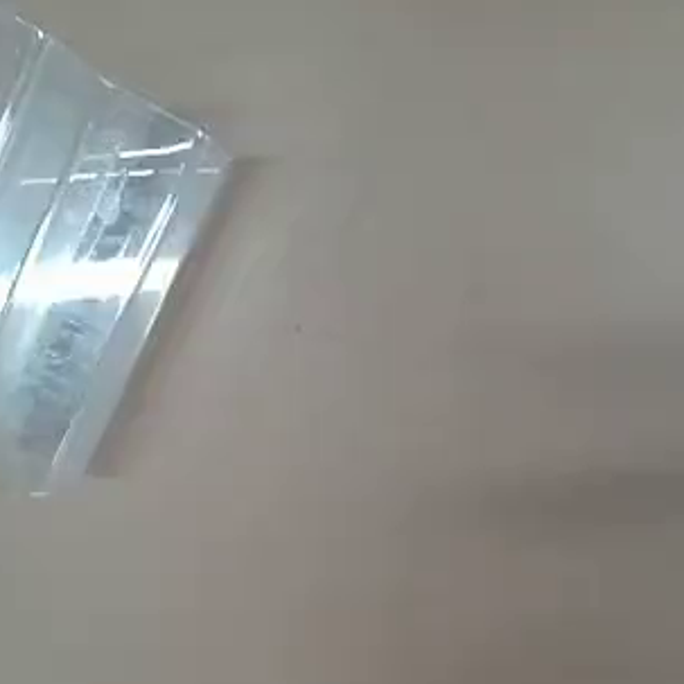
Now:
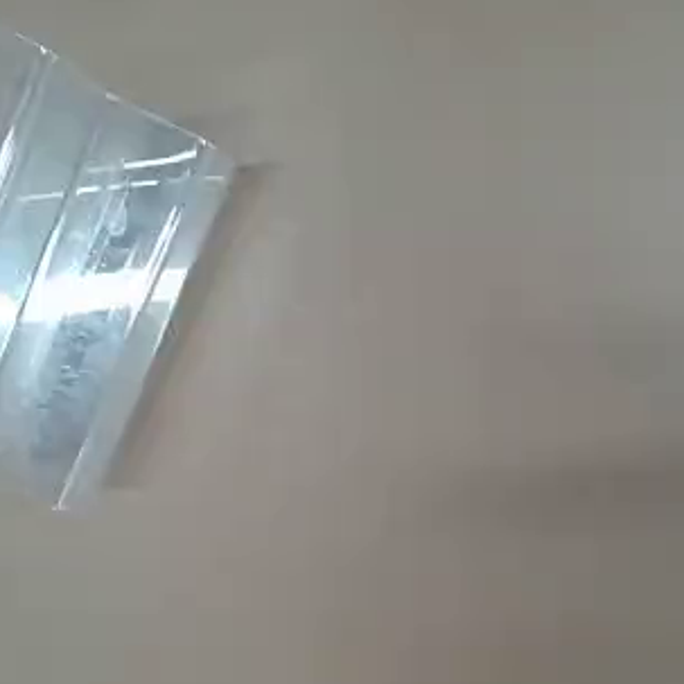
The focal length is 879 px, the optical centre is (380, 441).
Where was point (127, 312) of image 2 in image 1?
[117, 301]
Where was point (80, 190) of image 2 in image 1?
[74, 177]
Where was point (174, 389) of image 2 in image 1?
[161, 380]
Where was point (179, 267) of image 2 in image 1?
[170, 258]
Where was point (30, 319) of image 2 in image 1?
[19, 303]
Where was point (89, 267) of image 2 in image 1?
[81, 254]
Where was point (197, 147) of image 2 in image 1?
[193, 139]
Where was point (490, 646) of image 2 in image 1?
[468, 650]
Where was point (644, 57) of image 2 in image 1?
[645, 68]
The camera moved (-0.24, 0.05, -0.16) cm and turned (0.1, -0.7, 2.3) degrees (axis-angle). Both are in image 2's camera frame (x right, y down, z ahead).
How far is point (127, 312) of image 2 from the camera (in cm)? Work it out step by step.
Same point in image 1: (117, 301)
Lens distortion: small
Corrected for the turn = (117, 301) rotated by (-0.1, 0.7, -2.3) degrees = (123, 313)
Parallax in x = 123 - 127 = -4 px, too small to triangulate
Estimated depth: about 57.0 cm
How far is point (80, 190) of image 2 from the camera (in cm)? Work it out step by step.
Same point in image 1: (74, 177)
Lens distortion: small
Corrected for the turn = (74, 177) rotated by (-0.1, 0.7, -2.3) degrees = (76, 192)
Parallax in x = 76 - 80 = -4 px, too small to triangulate
Estimated depth: about 55.3 cm
